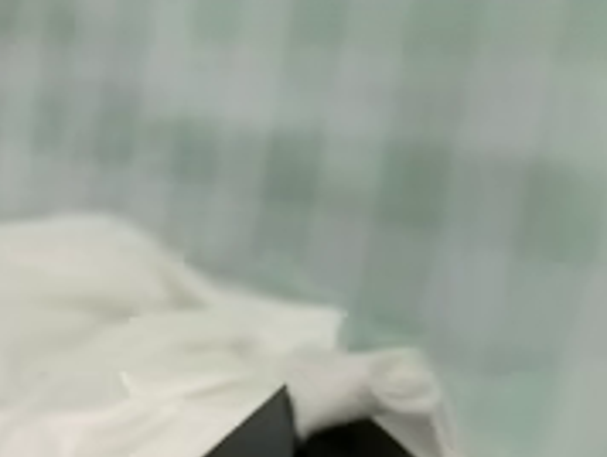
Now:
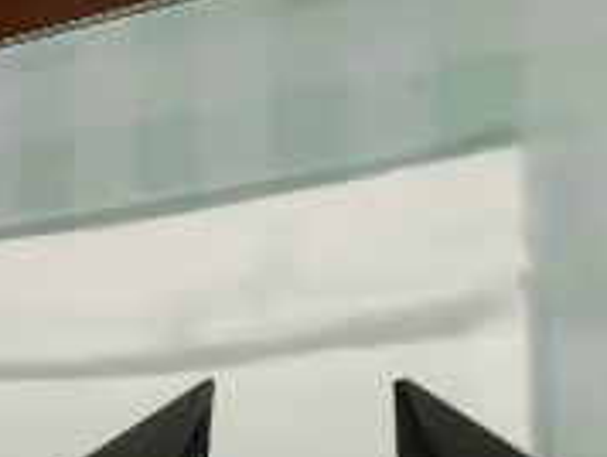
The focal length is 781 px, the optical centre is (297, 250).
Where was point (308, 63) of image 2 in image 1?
out of view
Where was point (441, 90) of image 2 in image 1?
out of view
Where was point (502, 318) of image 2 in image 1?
out of view
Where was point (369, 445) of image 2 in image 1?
out of view
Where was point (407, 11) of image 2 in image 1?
out of view
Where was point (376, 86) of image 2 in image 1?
out of view
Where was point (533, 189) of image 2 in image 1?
out of view
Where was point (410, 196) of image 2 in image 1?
out of view
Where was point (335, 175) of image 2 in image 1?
out of view
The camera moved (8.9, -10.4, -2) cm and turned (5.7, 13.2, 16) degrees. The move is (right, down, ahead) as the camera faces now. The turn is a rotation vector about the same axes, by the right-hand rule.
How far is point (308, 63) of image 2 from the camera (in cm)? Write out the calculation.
Match in image 1: out of view, so can't triangulate
Estimated depth ~ 38.3 cm
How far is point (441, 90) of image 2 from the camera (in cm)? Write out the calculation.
Match in image 1: out of view, so can't triangulate
Estimated depth ~ 35.7 cm
